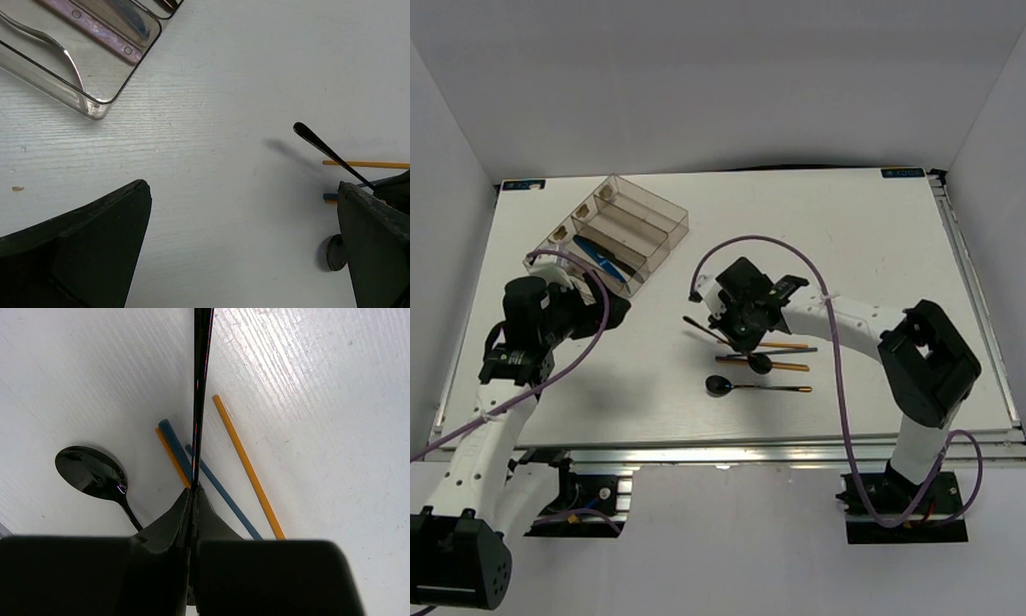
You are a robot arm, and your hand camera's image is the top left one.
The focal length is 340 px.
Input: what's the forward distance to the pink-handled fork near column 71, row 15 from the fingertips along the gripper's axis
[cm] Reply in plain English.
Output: 17.1 cm from the fingertips.
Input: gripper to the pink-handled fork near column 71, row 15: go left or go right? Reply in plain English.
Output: Left!
